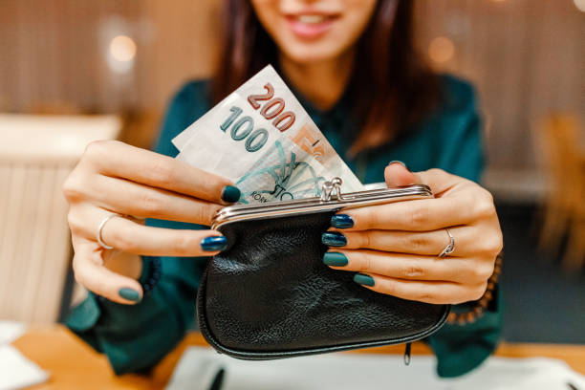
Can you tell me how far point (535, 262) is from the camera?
9.28 feet

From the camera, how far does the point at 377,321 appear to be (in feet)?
1.29

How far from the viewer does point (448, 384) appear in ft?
1.81

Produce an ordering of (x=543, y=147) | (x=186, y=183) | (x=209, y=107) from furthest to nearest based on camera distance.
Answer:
1. (x=543, y=147)
2. (x=209, y=107)
3. (x=186, y=183)

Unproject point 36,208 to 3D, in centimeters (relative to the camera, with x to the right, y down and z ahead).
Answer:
(-46, 3, 82)

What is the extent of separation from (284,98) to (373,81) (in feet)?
1.52

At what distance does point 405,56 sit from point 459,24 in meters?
4.09

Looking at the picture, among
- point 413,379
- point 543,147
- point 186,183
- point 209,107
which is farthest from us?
point 543,147

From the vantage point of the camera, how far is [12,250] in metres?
0.81

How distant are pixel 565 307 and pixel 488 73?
9.38 ft

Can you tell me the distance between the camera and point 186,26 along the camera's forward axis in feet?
15.0

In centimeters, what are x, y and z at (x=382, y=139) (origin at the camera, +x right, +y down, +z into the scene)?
(15, -9, 75)

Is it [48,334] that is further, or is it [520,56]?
[520,56]

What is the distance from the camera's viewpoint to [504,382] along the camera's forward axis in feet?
1.83

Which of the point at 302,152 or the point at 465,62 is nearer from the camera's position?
the point at 302,152

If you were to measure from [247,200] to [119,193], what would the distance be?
104 millimetres

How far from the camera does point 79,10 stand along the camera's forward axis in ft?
15.9

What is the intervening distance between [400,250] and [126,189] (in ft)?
0.76

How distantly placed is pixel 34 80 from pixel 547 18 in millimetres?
5281

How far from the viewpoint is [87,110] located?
15.7ft

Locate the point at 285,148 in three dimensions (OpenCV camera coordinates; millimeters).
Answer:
(-6, -37, 358)

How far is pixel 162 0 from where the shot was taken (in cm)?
461

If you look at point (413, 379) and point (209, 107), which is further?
point (209, 107)
